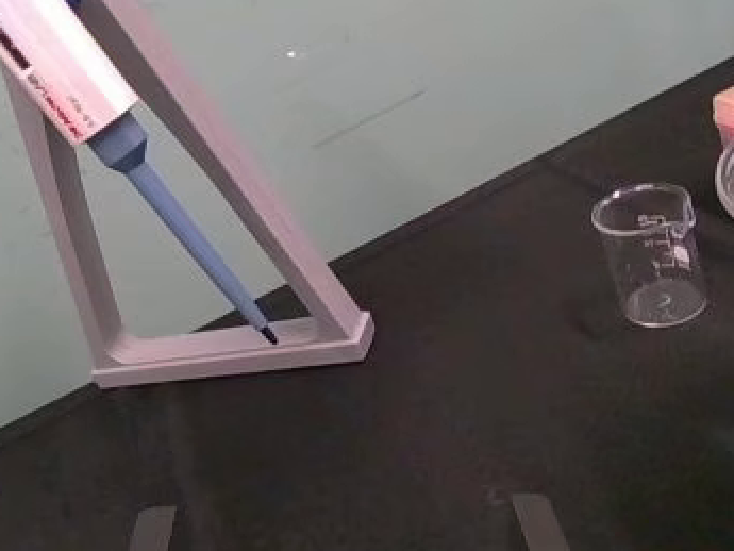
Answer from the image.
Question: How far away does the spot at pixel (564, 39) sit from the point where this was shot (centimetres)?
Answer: The spot at pixel (564, 39) sits about 80.7 centimetres away.

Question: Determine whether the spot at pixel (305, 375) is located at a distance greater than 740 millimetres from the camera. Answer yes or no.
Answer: no

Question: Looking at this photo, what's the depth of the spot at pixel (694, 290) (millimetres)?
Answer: Roughly 333 millimetres.

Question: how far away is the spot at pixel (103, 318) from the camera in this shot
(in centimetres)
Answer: The camera is 43.1 centimetres from the spot at pixel (103, 318).

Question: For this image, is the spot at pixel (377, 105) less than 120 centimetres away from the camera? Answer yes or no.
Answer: yes

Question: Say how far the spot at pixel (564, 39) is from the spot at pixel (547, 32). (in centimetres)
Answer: ~2.2 centimetres

